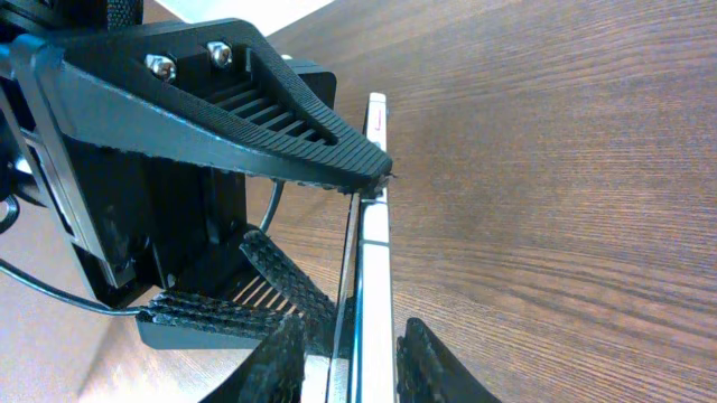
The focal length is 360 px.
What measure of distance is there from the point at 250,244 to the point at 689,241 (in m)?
0.227

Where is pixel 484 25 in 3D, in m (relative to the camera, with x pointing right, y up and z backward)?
(0.128, 0.174, -0.358)

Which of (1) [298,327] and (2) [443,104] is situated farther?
(2) [443,104]

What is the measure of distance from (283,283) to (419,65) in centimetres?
32.3

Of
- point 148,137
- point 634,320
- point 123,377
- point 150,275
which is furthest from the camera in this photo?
point 123,377

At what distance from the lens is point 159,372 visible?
516 millimetres

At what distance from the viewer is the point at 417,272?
0.972 feet

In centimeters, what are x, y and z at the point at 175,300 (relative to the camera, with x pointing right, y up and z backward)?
(-7.1, -4.0, -14.3)

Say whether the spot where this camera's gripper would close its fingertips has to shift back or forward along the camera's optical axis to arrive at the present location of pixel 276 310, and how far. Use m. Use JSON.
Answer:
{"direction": "forward", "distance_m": 0.050}

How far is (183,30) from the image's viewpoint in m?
0.101

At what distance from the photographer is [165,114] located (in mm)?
82

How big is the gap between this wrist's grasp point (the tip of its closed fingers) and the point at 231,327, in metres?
0.063

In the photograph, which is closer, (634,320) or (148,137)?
(148,137)

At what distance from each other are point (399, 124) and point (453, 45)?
0.324ft

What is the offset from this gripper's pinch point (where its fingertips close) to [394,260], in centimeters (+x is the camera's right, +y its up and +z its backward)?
(3.5, -1.7, -22.2)

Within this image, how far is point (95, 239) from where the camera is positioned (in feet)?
0.369

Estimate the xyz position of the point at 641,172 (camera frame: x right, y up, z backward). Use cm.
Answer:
(17.3, 1.7, -21.8)

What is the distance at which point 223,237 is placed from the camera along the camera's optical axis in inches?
6.59

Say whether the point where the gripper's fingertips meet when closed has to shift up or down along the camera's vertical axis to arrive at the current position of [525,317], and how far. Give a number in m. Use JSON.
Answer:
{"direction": "down", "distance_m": 0.039}

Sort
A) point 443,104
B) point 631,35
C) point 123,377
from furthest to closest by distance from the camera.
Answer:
point 123,377 → point 443,104 → point 631,35

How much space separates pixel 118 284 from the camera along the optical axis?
5.51 inches

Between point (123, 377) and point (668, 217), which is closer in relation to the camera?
point (668, 217)

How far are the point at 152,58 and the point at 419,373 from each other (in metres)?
0.096

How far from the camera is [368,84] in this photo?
45.4 cm

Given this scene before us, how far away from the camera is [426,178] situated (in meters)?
0.330

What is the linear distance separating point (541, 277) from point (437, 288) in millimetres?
75

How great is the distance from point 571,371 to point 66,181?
248 mm
